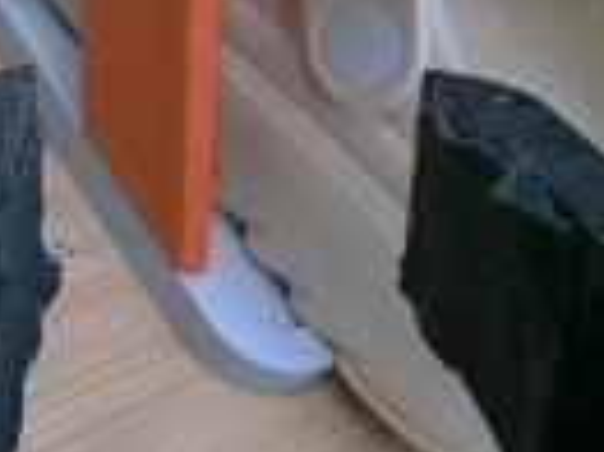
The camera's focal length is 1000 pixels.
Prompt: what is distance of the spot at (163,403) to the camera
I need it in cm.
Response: Approximately 19.9 cm.

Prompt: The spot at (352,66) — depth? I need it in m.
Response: I'd estimate 0.181 m.

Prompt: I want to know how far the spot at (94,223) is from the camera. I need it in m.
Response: I'd estimate 0.209 m.

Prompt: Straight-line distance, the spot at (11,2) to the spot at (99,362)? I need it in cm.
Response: Straight line: 8.1 cm.

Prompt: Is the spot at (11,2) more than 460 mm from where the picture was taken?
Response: no

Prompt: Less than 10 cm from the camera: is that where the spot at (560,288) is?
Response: yes

